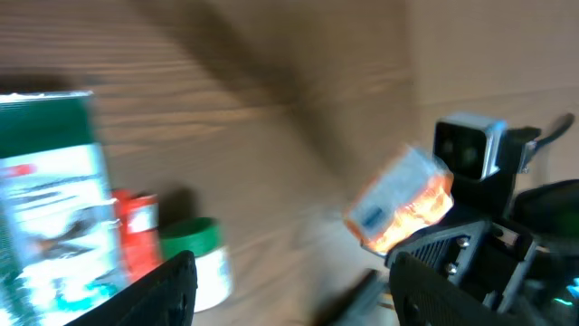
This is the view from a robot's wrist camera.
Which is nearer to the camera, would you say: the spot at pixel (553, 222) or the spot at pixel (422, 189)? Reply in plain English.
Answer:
The spot at pixel (422, 189) is nearer the lens.
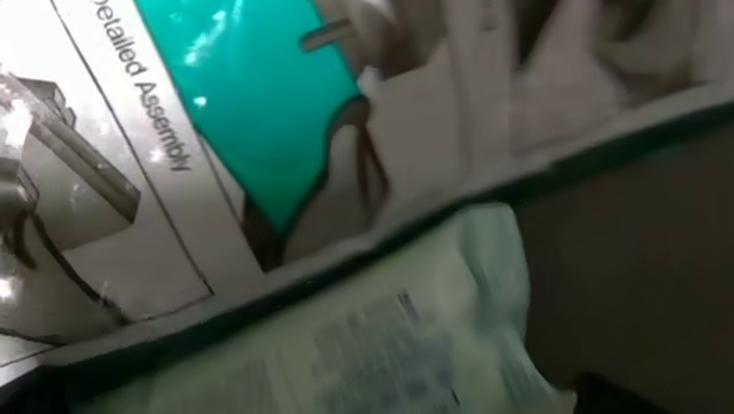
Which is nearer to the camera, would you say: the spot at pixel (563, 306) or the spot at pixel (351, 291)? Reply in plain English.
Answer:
The spot at pixel (351, 291) is nearer the lens.
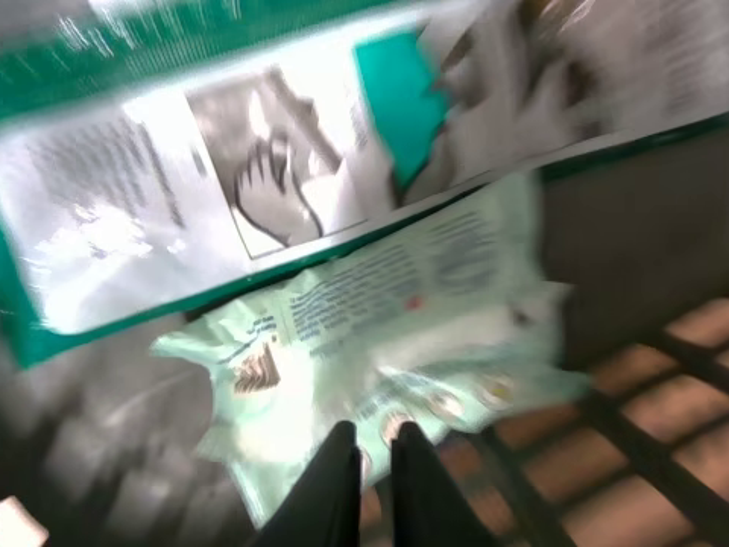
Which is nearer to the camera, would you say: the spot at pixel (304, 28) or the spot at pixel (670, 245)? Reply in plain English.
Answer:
The spot at pixel (304, 28) is nearer the lens.
